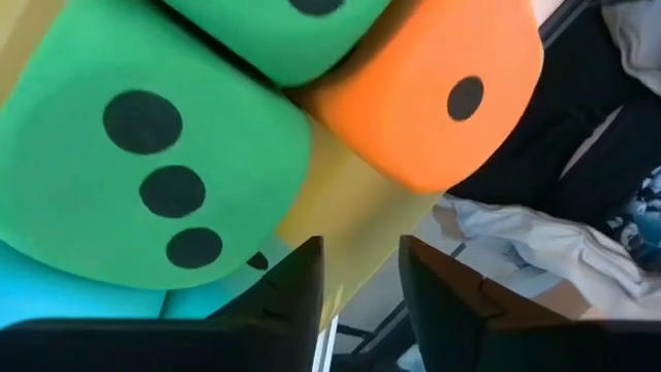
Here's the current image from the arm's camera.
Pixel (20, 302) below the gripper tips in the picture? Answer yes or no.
yes
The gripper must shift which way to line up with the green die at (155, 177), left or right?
left
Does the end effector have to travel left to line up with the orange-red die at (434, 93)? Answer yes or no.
no
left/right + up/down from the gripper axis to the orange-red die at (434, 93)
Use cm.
right by 2.4, up by 4.7
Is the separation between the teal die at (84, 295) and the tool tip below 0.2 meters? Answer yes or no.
yes
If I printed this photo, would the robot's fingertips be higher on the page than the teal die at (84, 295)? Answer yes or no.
yes
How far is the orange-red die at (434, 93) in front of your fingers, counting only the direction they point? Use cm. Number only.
2.2
